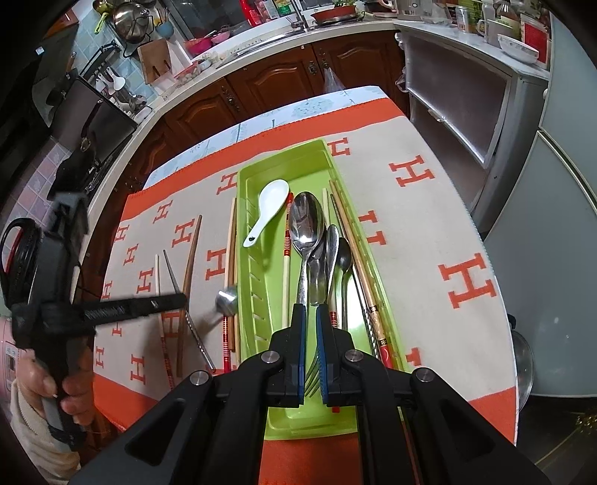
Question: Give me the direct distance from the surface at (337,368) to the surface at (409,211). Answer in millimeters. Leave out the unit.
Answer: 207

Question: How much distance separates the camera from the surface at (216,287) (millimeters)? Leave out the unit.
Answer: 261

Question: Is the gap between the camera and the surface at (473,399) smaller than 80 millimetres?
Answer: no

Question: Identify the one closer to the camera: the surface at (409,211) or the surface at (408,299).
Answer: surface at (408,299)

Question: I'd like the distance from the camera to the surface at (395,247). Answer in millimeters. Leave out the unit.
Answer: 218

